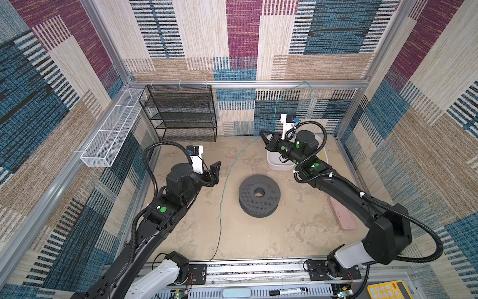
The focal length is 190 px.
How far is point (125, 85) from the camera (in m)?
0.934
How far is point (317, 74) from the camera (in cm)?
97.2
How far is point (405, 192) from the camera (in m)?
0.771
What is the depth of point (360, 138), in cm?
106.5
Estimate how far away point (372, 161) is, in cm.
96.8
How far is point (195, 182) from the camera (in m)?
0.573
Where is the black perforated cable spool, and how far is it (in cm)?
(265, 206), 86.1 cm
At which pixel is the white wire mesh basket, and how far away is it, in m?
(98, 153), 0.702 m
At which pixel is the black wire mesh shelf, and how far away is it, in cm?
(176, 113), 112.7 cm
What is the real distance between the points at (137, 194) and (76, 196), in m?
0.377
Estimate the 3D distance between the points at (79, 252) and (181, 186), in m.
0.502
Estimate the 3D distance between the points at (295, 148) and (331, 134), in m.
0.804
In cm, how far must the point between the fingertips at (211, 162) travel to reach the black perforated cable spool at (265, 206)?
34.4
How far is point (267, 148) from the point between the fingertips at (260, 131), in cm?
9.8
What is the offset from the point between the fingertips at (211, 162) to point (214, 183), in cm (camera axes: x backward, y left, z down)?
7.3, -2.3, 6.8
